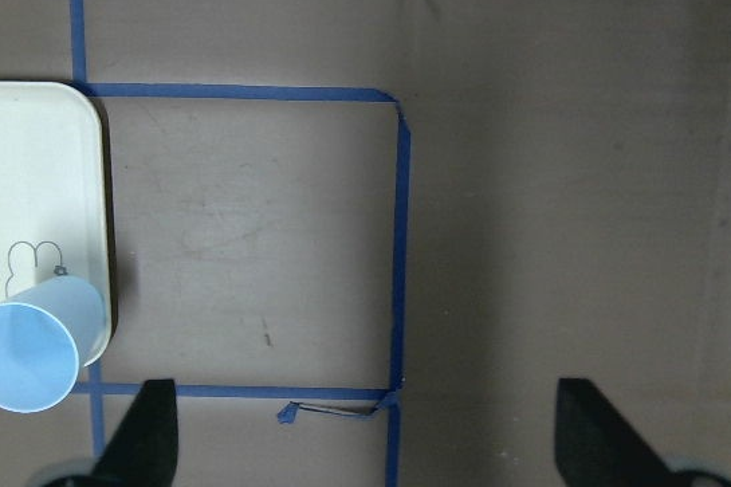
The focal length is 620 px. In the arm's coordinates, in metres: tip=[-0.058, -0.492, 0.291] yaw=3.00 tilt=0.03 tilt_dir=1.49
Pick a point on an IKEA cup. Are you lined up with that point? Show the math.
IKEA cup: at (27, 346)
Spot straight below the gripper: (342, 185)
Error right in the image ≈ -0.237 m
Error up in the image ≈ -0.112 m
Image right, in the arm's axes = (cos(yaw), sin(yaw)) = (cos(3.00), sin(3.00)) = (-0.990, 0.141)
Image up, in the arm's axes = (-sin(yaw), cos(yaw)) = (-0.141, -0.990)
Move = error right × image right + error up × image up = -0.237 × (-0.990, 0.141) + (-0.112) × (-0.141, -0.990) = (0.250, 0.077) m
Goal = tip + move = (-0.058, -0.492) + (0.250, 0.077) = (0.192, -0.415) m
Distance to move = √(0.250² + 0.077²) = 0.262 m
Lined up (within 0.02 m)? 0.262 ≥ 0.02, so no
